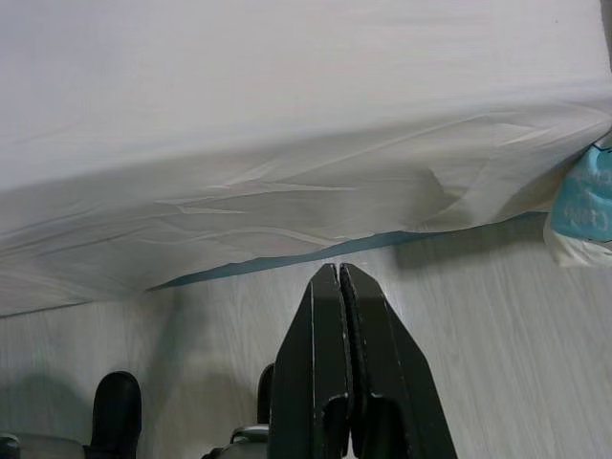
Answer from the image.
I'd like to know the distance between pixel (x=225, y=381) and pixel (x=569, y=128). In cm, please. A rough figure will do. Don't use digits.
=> Fifty-eight centimetres
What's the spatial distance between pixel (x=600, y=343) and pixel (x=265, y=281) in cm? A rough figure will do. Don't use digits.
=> Sixty-one centimetres
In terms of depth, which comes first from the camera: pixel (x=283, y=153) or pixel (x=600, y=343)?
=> Pixel (x=283, y=153)
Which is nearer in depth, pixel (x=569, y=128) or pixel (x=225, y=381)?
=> Pixel (x=569, y=128)
